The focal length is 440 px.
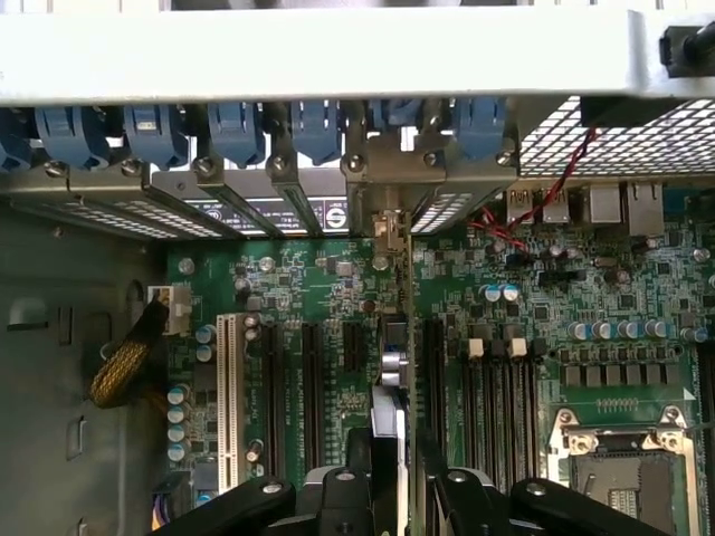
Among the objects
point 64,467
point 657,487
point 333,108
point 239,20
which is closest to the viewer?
point 239,20

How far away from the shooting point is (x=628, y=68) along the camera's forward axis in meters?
0.080

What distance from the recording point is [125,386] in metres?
0.160

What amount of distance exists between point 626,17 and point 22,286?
0.572 feet

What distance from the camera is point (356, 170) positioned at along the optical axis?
12.0cm

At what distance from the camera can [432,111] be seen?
0.378ft

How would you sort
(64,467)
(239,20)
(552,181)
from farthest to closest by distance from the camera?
(552,181) → (64,467) → (239,20)

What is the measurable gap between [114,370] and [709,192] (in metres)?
0.289

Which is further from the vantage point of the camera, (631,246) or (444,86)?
(631,246)

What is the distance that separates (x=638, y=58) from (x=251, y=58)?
0.233 ft

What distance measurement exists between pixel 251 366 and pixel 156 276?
7.0 centimetres

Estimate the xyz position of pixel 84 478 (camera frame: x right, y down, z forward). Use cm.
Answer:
(-10.5, 7.9, 16.7)

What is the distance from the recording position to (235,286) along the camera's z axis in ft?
0.726

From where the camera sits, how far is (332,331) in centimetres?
22.7

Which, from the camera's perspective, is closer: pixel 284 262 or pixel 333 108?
pixel 333 108

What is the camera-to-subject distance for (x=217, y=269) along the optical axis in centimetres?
22.8

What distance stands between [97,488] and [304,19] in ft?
0.624

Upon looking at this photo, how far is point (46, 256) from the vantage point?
0.492 ft

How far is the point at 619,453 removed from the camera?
0.222m

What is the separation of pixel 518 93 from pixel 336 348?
6.58 inches

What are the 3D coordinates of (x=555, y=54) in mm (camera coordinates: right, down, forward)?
(36, -40, 80)

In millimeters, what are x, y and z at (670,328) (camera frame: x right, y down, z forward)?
(165, 29, 228)

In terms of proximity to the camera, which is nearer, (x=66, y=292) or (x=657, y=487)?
(x=66, y=292)
